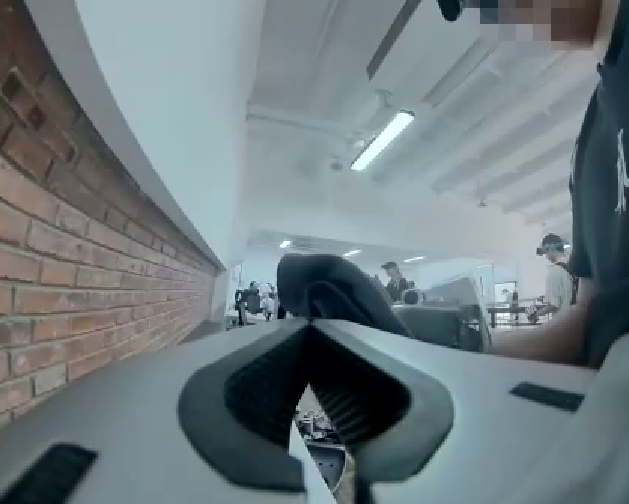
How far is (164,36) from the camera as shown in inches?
10.53

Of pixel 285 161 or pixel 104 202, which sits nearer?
pixel 104 202

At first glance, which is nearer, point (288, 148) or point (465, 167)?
point (288, 148)

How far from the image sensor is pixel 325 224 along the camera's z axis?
12.473 feet

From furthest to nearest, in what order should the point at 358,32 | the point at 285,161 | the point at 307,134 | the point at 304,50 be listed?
the point at 285,161 > the point at 307,134 > the point at 304,50 > the point at 358,32

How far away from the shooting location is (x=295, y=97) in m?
2.082

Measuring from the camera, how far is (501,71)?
60.50 inches

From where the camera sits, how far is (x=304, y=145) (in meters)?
2.883

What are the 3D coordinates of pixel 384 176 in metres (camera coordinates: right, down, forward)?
(1.322, -1.381, 3.977)

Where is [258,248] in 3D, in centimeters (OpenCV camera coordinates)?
(-98.2, -4.0, 389.7)

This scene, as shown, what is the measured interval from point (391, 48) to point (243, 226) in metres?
2.981

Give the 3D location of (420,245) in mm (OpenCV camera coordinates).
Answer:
(2057, -77, 4210)

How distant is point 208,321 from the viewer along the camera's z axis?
2559mm

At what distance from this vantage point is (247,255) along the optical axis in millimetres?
3802

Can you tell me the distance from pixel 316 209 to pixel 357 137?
1682mm

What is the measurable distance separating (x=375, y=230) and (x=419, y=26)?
3264mm

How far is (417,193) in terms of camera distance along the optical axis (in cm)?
430.2

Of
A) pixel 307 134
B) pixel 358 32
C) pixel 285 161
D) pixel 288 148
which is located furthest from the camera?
pixel 285 161

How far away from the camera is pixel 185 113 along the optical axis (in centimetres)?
52.5

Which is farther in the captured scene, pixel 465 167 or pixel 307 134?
pixel 465 167

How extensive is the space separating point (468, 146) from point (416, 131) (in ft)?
3.399

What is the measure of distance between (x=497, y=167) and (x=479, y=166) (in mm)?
475

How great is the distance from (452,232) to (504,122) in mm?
2474
